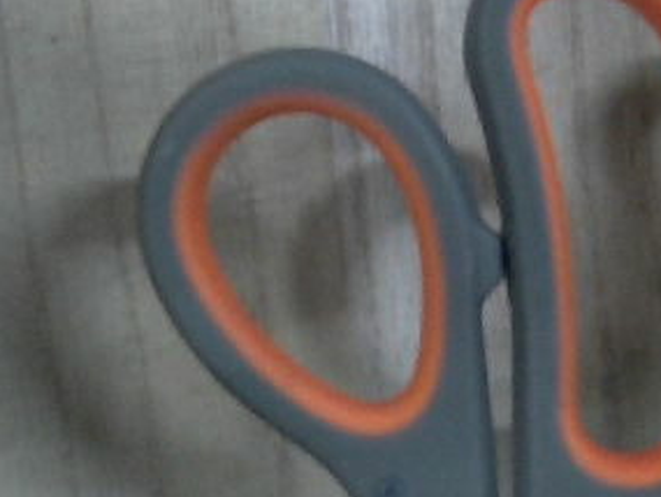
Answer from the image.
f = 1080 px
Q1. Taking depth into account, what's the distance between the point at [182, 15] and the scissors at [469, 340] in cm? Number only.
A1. 7.3

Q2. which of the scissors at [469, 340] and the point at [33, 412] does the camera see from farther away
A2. point at [33, 412]

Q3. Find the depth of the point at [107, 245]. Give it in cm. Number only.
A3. 16.9

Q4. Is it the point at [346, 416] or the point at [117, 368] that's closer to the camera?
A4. point at [346, 416]

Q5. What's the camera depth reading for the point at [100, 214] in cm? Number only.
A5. 16.9

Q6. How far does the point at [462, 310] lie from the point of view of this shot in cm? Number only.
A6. 12.6

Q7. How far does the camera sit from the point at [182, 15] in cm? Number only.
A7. 16.8

